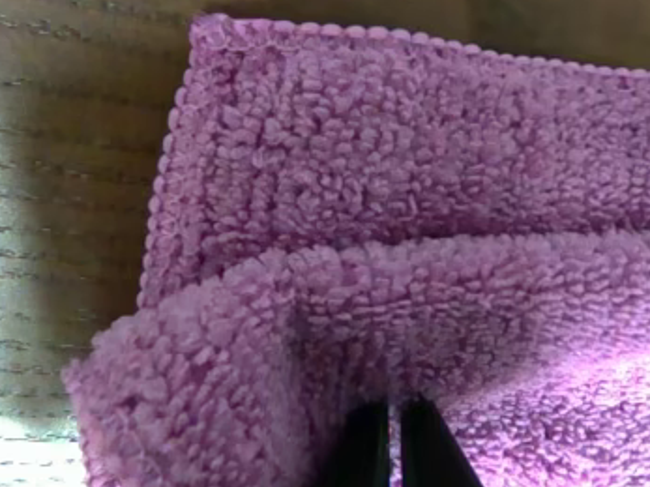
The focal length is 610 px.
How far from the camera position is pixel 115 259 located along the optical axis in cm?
8.3

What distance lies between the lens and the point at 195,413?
69 millimetres

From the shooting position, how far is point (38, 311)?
83mm

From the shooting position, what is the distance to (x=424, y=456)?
0.074 metres

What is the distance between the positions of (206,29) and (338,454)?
0.054 metres

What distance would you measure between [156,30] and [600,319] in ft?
0.240

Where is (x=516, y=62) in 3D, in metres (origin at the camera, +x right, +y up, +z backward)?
(0.027, 0.026, -0.083)

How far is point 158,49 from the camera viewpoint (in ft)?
0.243

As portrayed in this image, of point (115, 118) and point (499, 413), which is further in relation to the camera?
point (499, 413)

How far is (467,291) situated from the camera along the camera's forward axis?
0.271ft

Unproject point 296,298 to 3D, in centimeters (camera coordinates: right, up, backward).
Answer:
(-0.3, -0.7, -7.8)

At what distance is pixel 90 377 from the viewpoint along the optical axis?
0.072 metres

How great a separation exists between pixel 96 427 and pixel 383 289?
0.037 metres

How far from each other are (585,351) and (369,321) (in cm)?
3.6

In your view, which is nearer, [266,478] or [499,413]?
[266,478]

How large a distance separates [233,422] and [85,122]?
4.0 cm

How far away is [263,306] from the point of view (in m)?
0.075

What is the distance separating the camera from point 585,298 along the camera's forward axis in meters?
0.087

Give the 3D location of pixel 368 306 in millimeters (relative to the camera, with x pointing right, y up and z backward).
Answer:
(6, -8, -80)
